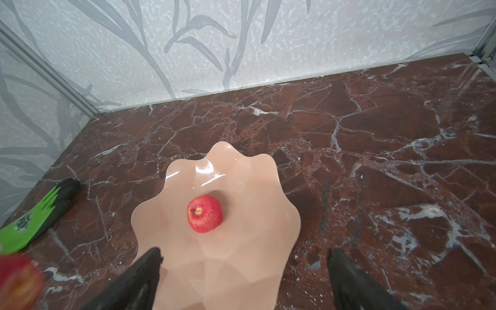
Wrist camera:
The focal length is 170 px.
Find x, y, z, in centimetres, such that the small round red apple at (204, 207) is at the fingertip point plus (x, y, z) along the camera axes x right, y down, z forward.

(-5.6, 2.4, 17.5)

